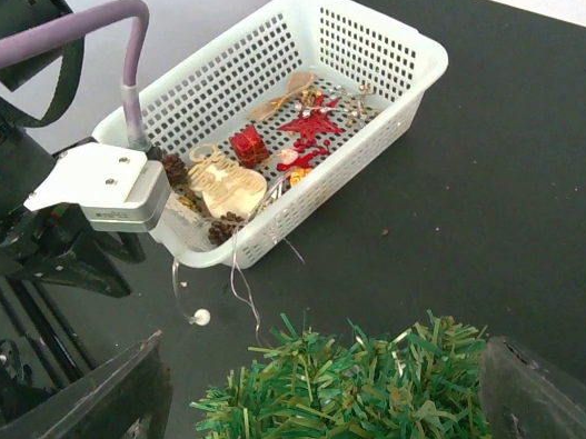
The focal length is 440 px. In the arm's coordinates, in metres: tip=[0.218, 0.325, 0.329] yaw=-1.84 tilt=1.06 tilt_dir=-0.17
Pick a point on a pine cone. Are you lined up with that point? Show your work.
Pine cone: at (221, 230)
Spot straight below the gripper: (355, 407)
Error right in the picture ≈ -0.165 m
Error up in the picture ≈ 0.227 m
Picture right, in the arm's axes = (cos(yaw), sin(yaw)) = (cos(-1.84), sin(-1.84)) = (-0.266, -0.964)
Picture up, in the arm's axes = (-sin(yaw), cos(yaw)) = (0.964, -0.266)
Move = error right × picture right + error up × picture up = -0.165 × (-0.266, -0.964) + 0.227 × (0.964, -0.266) = (0.263, 0.099) m
New position = tip + move = (0.218, 0.325) + (0.263, 0.099) = (0.481, 0.424) m
Distance to move = √(0.263² + 0.099²) = 0.281 m
Lined up (within 0.02 m)? 0.281 ≥ 0.02, so no
